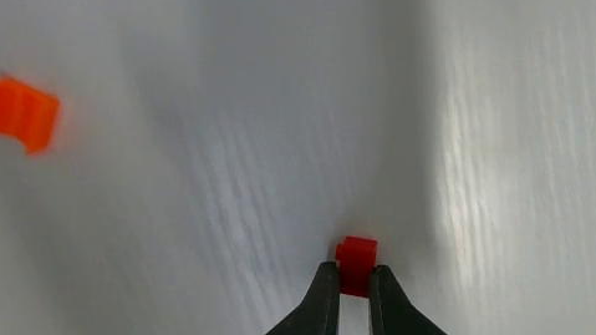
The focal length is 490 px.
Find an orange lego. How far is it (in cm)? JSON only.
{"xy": [14, 108], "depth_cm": 13.1}
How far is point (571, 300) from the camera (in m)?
0.15
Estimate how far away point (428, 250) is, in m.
0.15
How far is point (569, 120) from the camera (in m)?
0.13
